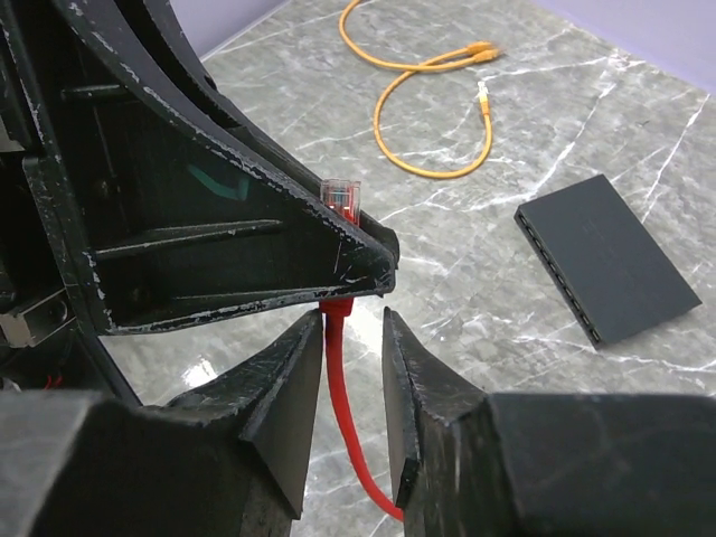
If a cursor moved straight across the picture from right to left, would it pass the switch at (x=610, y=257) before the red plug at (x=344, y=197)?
yes
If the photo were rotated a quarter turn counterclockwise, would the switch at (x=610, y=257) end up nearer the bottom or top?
top
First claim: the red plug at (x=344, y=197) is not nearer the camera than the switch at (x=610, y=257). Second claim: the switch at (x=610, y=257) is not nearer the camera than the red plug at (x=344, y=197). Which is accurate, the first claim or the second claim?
the second claim
